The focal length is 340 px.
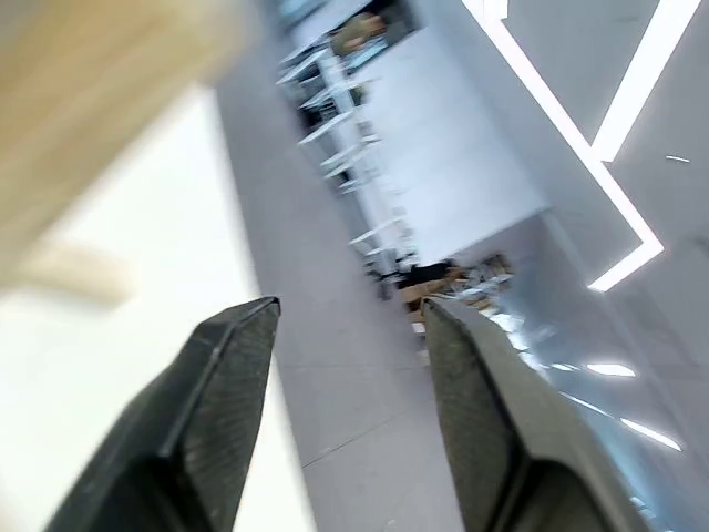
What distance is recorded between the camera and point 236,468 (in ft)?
0.235

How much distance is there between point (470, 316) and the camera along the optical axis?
0.253 feet

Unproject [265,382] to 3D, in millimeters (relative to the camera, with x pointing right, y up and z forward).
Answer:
(-24, -27, 91)

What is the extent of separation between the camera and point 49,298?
243 mm

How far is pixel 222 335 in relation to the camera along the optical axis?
2.74 inches

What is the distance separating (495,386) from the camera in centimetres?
6.0

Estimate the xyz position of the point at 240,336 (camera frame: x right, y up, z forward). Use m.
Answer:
(-0.025, -0.011, 0.074)

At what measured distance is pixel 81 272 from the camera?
0.831 feet

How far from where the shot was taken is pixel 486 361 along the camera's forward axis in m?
0.064

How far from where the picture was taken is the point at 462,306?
3.28 inches

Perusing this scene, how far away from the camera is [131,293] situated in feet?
1.003

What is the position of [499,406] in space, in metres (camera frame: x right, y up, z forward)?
(0.025, -0.021, 0.057)
